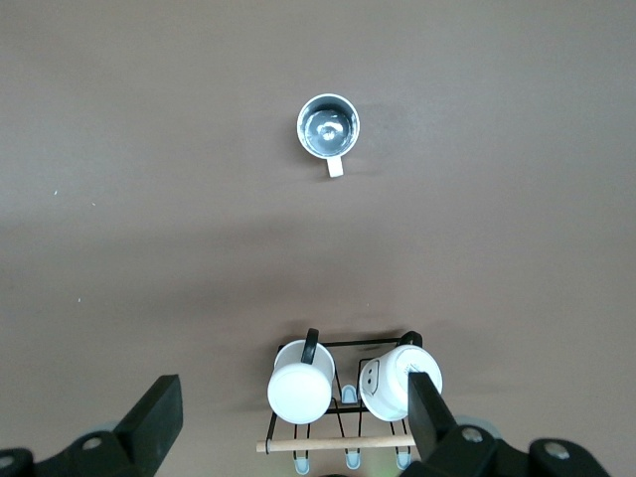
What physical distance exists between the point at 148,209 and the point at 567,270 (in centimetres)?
69.8

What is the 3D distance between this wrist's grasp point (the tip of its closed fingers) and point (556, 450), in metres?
0.098

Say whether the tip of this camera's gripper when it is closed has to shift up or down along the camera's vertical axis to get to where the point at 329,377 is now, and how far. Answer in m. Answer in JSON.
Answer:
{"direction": "down", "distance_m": 0.146}

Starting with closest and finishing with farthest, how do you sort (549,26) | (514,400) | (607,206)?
(549,26) → (607,206) → (514,400)

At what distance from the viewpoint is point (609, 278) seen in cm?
63.0

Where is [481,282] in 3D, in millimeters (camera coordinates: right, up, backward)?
(268, -71, -638)

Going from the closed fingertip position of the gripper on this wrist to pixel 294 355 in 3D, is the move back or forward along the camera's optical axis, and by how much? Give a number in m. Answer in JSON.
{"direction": "forward", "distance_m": 0.434}

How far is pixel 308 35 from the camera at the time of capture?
22.48 inches

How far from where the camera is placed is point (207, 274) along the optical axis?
0.649 meters

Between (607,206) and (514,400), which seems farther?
(514,400)

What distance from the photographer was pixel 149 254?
64.4 cm

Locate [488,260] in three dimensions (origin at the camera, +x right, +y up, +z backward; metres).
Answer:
(0.276, -0.034, -0.630)

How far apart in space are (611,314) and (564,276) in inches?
4.25

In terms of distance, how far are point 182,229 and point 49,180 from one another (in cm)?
23.1

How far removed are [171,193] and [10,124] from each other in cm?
27.5

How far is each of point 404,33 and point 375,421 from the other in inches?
25.37

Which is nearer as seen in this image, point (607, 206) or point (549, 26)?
point (549, 26)

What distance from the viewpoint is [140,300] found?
0.661 m

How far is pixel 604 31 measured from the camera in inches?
21.97

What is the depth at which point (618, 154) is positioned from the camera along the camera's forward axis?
0.591 meters

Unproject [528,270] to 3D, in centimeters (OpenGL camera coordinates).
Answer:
(34.3, -5.1, -63.1)

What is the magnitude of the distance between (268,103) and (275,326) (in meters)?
0.366

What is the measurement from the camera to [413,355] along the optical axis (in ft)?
1.748

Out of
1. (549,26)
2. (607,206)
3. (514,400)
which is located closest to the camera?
(549,26)

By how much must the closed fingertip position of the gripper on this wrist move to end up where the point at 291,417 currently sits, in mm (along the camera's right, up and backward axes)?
(-31, -196, -386)

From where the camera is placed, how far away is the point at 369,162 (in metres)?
0.605

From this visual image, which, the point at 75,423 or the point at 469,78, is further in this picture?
the point at 75,423
